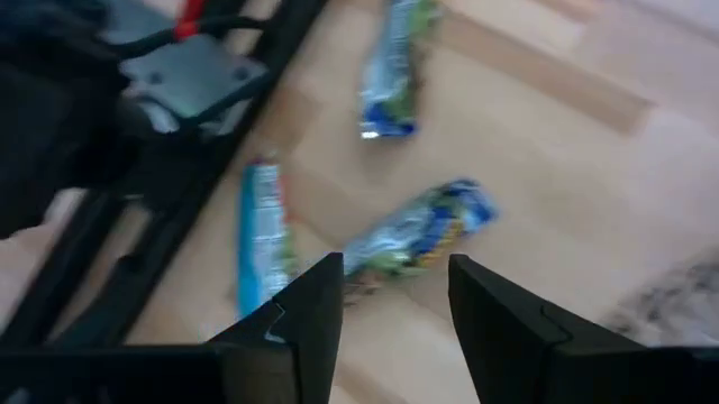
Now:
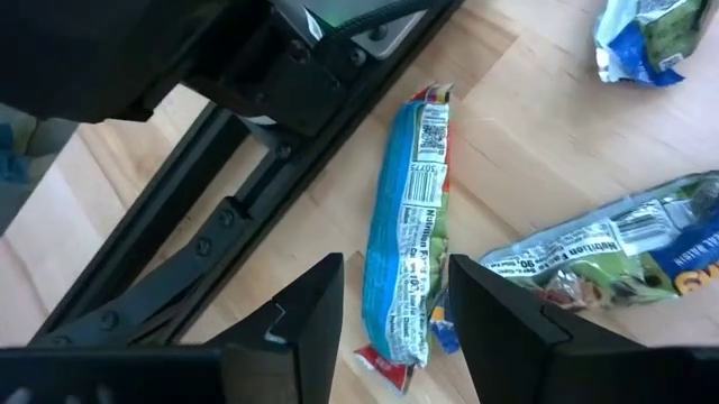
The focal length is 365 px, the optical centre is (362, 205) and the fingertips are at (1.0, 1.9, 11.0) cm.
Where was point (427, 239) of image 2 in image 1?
[277, 261]
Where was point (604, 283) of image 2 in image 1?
[384, 270]
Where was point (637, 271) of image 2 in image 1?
[404, 258]
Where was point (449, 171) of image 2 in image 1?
[289, 209]
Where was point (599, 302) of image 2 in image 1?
[380, 283]
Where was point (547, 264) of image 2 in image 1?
[355, 264]
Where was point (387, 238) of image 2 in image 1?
[248, 268]
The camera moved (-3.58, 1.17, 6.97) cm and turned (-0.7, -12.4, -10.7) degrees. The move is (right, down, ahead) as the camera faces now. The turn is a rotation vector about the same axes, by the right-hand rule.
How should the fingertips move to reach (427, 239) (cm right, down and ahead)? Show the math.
Same point in image 1: (277, 261)
Lens distortion: small
Without the rotation = (277, 261) rotated by (0.7, 12.4, 10.7) degrees = (349, 246)
Parallax in x = 349 - 427 = -78 px
Pixels from centre = 349 - 362 = -13 px
Depth = (focal length * move right - pixels from centre * move ahead) / parallax = (365 * (-3.58) - (-13) * 6.97) / (-78) = (-1306.7 - (-90.61)) / (-78) = -1216.09 / (-78) = 15.6 cm
Right of the camera = (x - centre x) * depth / focal length = (427 - 362) * 15.6 / 365 = 2.8 cm
Down from the camera = (y - centre y) * depth / focal length = (239 - 205) * 15.6 / 365 = 1.5 cm
From the fingertips = (right, down, depth) - fingertips = (2.8, 1.5, 15.6) - (1.0, 1.9, 11.0) = (1.8, -0.4, 4.6) cm
Is that point where the fingertips would close? no
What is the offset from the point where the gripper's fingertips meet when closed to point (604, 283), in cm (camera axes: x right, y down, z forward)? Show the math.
Same point in image 1: (384, 270)
Lens distortion: small
Without the rotation = (384, 270) rotated by (0.7, 12.4, 10.7) degrees = (452, 278)
Parallax in x = 452 - 604 = -152 px
Pixels from centre = 452 - 362 = 90 px
Depth = (focal length * move right - pixels from centre * move ahead) / parallax = (365 * (-3.58) - 90 * 6.97) / (-152) = (-1306.7 - 627.3) / (-152) = -1934 / (-152) = 12.7 cm
Right of the camera = (x - centre x) * depth / focal length = (604 - 362) * 12.7 / 365 = 8.4 cm
Down from the camera = (y - centre y) * depth / focal length = (283 - 205) * 12.7 / 365 = 2.7 cm
From the fingertips = (right, down, depth) - fingertips = (8.4, 2.7, 12.7) - (1.0, 1.9, 11.0) = (7.4, 0.8, 1.7) cm
Is that point where the fingertips would close? no
